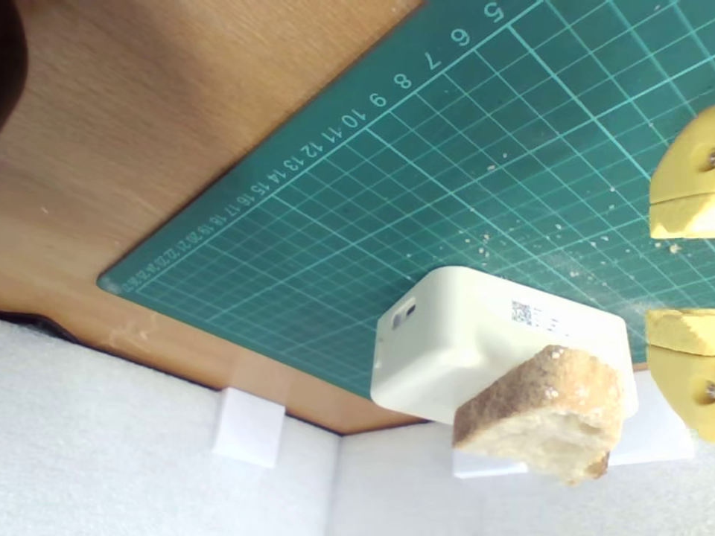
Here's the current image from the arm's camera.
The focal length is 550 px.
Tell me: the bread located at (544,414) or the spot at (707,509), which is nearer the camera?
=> The bread located at (544,414).
